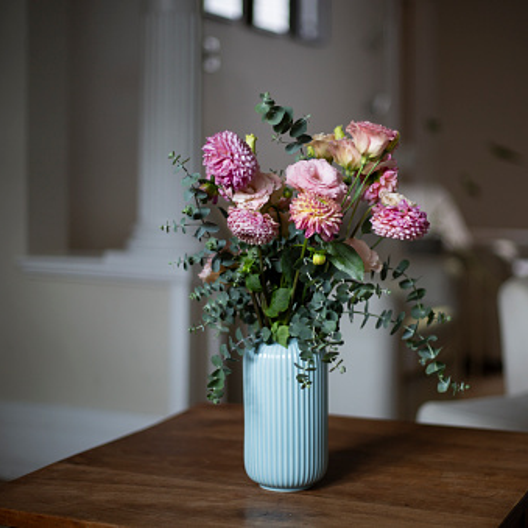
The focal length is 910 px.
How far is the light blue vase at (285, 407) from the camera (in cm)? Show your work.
Edges: (292, 341), (293, 492)
Actual size ≈ 22.4 cm
Apparent size = √((293 − 292)² + (492 − 341)²) = 151 px
Distance from the camera = focal length × actual size / apparent size = 910 × 22.4 / 151 = 135.0 cm
